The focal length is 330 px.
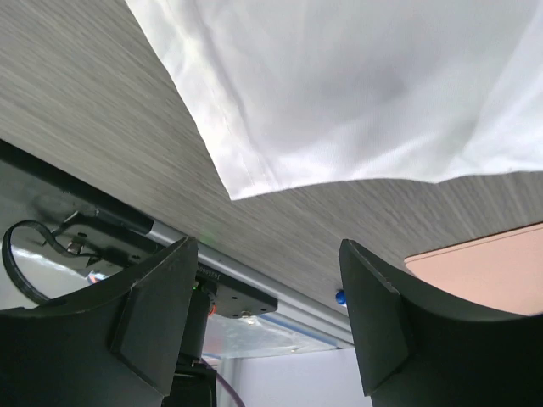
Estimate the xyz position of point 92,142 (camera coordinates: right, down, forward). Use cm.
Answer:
(-8.7, -2.9, 16.0)

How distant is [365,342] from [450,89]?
94 millimetres

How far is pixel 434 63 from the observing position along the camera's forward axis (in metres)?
0.112

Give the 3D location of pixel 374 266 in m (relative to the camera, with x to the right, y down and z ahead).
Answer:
(0.032, 0.020, 0.104)

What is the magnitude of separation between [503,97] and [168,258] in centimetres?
13.3

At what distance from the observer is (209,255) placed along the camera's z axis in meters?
0.256

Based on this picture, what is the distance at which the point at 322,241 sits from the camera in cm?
22.5

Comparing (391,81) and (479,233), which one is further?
(479,233)

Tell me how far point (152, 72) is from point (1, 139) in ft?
0.332

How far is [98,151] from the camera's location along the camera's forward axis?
164mm

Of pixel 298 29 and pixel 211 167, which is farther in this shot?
pixel 211 167

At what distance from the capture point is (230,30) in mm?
106

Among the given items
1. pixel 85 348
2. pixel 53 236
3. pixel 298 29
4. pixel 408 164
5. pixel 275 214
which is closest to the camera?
pixel 85 348

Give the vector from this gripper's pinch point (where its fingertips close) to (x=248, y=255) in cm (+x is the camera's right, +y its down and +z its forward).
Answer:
(-1.6, 2.2, 10.2)

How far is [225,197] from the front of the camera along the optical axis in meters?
0.191

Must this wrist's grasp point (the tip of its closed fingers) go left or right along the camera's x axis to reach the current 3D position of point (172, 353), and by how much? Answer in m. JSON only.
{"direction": "left", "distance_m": 0.031}

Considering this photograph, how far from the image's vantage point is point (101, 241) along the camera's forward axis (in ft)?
0.776

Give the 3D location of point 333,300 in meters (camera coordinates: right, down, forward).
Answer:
(0.059, 0.095, 0.323)

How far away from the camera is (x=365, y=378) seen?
0.107 m

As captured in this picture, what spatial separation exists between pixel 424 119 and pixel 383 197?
0.192 ft

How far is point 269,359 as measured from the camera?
21.91 inches

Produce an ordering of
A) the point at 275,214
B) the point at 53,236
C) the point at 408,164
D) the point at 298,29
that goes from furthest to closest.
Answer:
the point at 53,236
the point at 275,214
the point at 408,164
the point at 298,29

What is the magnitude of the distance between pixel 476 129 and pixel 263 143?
3.44 inches

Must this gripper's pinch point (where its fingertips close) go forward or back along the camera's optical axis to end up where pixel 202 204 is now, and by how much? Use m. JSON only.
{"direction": "forward", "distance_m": 0.048}

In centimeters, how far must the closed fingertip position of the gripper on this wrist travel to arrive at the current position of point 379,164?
6.4

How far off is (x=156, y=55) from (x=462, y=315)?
12.2 centimetres

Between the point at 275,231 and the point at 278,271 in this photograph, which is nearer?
the point at 275,231
